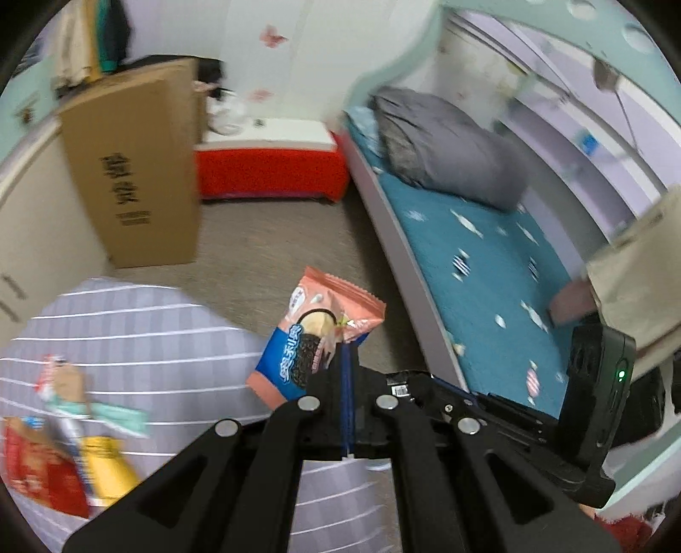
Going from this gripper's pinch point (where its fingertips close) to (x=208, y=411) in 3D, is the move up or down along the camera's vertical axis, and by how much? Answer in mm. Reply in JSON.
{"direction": "down", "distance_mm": 91}

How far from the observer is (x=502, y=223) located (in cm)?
117.5

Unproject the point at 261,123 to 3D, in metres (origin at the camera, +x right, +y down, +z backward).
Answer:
(-0.429, -0.852, -1.146)

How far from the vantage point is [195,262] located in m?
1.061

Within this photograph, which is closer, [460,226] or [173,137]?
[173,137]

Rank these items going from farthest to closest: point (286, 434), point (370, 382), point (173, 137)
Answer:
1. point (173, 137)
2. point (370, 382)
3. point (286, 434)

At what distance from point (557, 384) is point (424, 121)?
4.105 feet

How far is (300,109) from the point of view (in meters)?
1.228

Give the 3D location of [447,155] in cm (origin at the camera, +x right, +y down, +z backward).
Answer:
(44.9, -55.3, -95.3)

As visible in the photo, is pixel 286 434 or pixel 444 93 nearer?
pixel 286 434

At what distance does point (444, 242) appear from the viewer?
0.913 meters

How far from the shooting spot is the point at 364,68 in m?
1.067

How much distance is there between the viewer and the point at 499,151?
1.013m

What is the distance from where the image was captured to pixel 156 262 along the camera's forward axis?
0.977 metres

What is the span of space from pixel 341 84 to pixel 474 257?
1.147 m

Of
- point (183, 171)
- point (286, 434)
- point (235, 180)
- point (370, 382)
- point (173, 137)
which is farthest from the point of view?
point (235, 180)

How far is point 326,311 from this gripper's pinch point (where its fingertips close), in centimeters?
2.3

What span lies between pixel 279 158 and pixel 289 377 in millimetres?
1221

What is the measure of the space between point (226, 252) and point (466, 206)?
1.168 meters

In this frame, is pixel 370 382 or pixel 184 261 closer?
pixel 370 382

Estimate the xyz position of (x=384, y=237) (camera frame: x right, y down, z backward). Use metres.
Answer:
(0.168, -0.189, -1.021)

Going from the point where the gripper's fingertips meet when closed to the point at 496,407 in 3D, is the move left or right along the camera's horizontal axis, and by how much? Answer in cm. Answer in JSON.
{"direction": "right", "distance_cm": 12.3}

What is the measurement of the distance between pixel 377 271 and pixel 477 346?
0.711m

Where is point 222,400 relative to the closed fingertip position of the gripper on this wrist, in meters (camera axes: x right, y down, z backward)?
(-0.119, 0.081, -0.092)

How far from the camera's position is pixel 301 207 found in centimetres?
142.4

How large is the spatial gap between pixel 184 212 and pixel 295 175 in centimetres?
60.4

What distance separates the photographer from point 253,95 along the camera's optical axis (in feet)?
3.519
